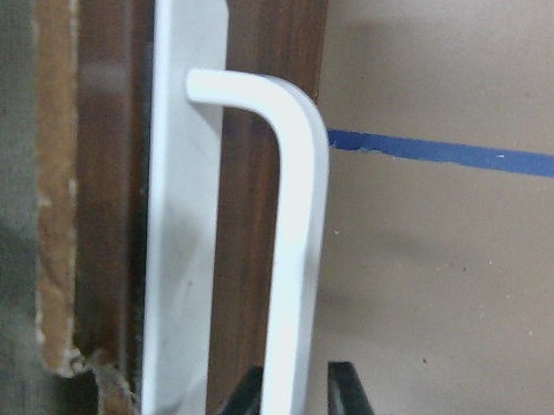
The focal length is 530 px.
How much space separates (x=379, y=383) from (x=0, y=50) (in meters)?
0.247

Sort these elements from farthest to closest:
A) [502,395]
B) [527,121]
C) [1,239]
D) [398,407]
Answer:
[398,407], [502,395], [527,121], [1,239]

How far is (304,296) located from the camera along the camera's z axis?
0.127m

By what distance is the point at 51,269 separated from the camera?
0.366ft

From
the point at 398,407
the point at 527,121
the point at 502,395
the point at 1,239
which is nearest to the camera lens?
the point at 1,239

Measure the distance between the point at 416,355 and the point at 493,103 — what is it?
12.8cm

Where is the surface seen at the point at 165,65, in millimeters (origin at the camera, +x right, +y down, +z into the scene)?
(-26, -33, 123)

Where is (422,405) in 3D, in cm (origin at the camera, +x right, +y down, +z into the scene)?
(7.4, 10.1, 27.7)

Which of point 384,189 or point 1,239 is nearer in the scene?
point 1,239

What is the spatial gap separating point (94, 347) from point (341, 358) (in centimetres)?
19.1

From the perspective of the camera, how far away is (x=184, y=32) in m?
0.127

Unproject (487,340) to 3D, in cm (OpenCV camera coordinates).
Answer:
(10.0, 6.3, 25.9)

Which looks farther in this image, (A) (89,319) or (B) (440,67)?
(B) (440,67)

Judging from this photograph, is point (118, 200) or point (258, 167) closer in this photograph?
point (118, 200)

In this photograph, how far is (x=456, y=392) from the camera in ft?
0.882

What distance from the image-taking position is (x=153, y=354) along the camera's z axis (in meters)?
0.137

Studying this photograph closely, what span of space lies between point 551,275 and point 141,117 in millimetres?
202

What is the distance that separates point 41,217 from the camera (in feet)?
0.358

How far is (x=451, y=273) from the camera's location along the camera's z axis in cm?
26.0

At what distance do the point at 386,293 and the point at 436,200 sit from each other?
0.054m

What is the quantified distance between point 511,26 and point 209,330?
18.1cm

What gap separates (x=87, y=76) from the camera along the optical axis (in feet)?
0.345

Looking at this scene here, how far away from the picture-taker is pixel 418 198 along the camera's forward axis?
26.0 centimetres
